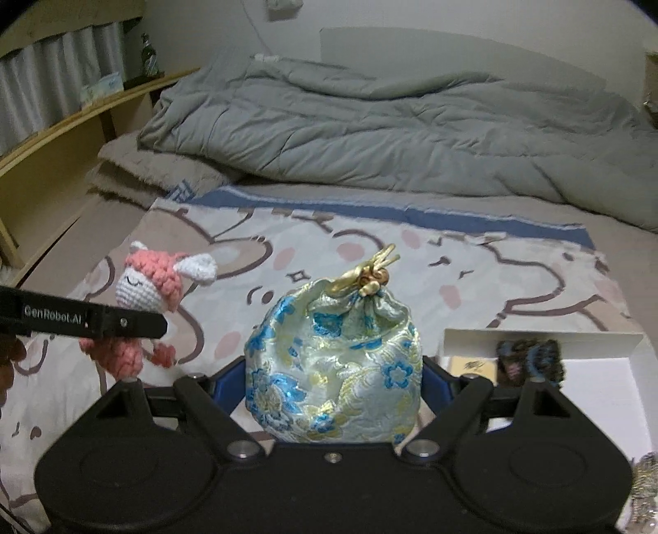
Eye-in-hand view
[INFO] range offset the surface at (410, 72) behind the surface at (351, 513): 822 mm
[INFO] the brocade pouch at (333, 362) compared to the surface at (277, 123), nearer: the brocade pouch at (333, 362)
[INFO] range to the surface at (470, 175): 615 mm
